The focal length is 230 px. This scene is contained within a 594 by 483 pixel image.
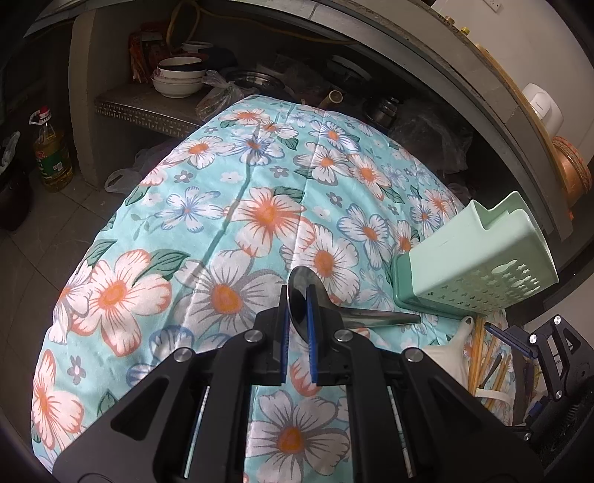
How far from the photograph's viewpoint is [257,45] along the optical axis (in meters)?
0.623

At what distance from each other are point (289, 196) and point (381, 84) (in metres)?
0.692

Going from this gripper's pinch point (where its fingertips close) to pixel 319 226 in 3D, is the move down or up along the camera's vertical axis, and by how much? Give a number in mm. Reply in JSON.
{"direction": "up", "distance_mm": 42}

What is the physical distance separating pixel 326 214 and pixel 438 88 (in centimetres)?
33.3

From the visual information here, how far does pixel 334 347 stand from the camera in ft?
0.251

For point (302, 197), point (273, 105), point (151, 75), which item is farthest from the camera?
point (151, 75)

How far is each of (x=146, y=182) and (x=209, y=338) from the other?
0.478 feet

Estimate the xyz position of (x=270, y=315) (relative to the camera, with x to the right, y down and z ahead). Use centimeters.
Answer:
(-1.2, 3.5, 9.6)

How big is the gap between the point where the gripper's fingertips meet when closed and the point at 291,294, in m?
0.005

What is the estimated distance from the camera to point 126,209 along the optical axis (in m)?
0.141

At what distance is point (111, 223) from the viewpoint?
0.130 meters

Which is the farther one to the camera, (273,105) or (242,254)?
(273,105)

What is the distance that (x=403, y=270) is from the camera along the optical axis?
0.204 meters

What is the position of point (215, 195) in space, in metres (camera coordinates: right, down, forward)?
(-0.065, -0.032, 0.169)

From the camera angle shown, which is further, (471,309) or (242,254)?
(471,309)

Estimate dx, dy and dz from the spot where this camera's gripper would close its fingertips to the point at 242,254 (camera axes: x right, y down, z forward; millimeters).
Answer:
(-35, -23, 8)

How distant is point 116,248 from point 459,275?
247mm

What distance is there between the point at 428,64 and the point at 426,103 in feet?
0.673

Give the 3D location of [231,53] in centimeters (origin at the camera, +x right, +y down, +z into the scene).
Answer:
(-26.9, -73.1, 66.7)

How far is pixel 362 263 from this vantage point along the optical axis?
179 millimetres

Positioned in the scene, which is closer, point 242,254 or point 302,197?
point 242,254

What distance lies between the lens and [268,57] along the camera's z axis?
57.8 cm

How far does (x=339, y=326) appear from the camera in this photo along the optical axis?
0.089 metres

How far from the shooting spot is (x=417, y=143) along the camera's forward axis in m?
0.506

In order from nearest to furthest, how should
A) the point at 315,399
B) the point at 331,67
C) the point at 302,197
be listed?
the point at 315,399 < the point at 302,197 < the point at 331,67

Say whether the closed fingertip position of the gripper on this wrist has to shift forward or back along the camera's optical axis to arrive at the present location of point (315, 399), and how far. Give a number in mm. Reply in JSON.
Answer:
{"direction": "back", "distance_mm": 21}

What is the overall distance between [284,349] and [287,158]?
197mm
